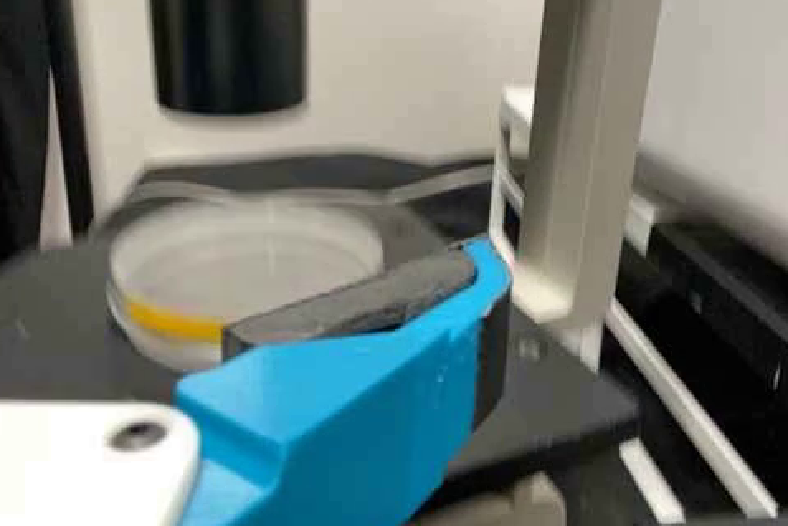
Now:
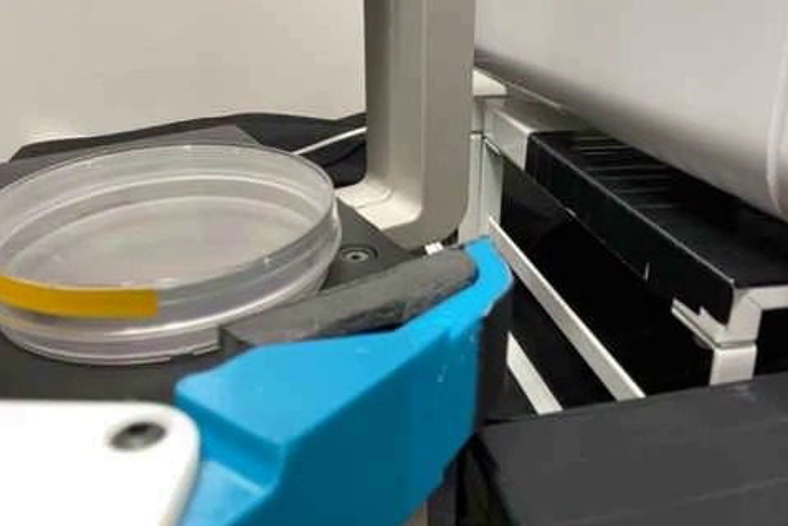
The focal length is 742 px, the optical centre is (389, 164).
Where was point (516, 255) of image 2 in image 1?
[626, 333]
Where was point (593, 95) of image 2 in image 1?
[730, 198]
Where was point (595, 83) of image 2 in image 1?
[733, 188]
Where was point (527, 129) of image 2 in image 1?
[651, 219]
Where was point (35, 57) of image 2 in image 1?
hidden
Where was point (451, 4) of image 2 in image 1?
[623, 120]
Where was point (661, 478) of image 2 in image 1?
out of view
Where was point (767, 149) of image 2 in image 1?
out of view
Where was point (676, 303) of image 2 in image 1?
out of view
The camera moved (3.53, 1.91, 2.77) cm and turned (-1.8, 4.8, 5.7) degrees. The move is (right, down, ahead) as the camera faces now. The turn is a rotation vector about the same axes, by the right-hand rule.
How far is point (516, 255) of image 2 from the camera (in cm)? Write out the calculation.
Same point in image 1: (626, 333)
Lens distortion: small
With the camera's turn undone = (626, 333) rotated by (1.8, -4.8, -5.7) degrees = (572, 284)
Parallax in x = 572 - 516 = 56 px
Pixels from centre = 572 - 389 = 183 px
Depth = (focal length * move right - pixels from centre * move ahead) / parallax = (742 * 3.53 - 183 * 2.77) / 56 = (2619.26 - 506.91) / 56 = 2112.35 / 56 = 37.7 cm
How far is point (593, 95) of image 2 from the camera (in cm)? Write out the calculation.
Same point in image 1: (730, 198)
Lens distortion: small
With the camera's turn undone = (730, 198) rotated by (1.8, -4.8, -5.7) degrees = (658, 144)
Parallax in x = 658 - 593 = 65 px
Pixels from centre = 658 - 389 = 269 px
Depth = (focal length * move right - pixels from centre * move ahead) / parallax = (742 * 3.53 - 269 * 2.77) / 65 = (2619.26 - 745.13) / 65 = 1874.13 / 65 = 28.8 cm
